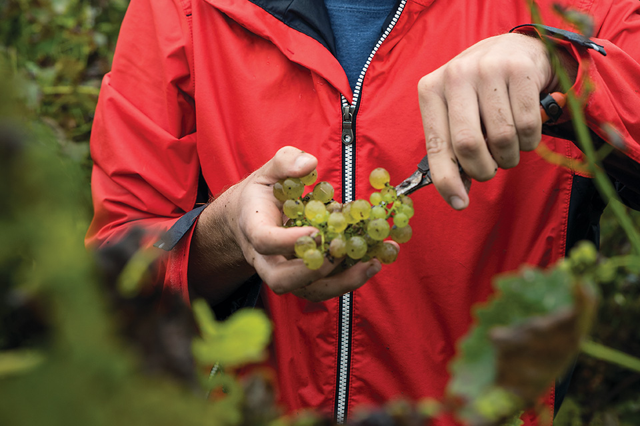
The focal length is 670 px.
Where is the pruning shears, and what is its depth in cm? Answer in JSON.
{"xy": [425, 173], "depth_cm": 48.3}
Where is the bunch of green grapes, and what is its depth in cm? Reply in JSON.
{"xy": [345, 220], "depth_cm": 43.6}
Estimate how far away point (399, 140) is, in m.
0.64
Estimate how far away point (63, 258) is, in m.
0.23
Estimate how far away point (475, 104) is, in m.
0.46
